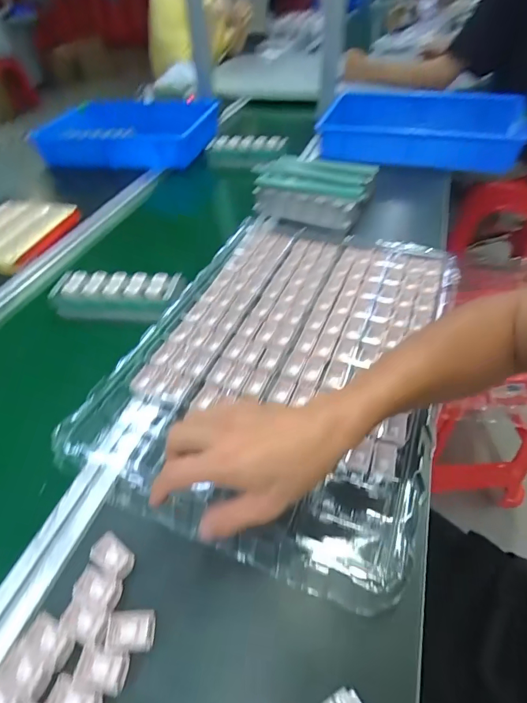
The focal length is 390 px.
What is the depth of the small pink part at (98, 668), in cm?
28.8
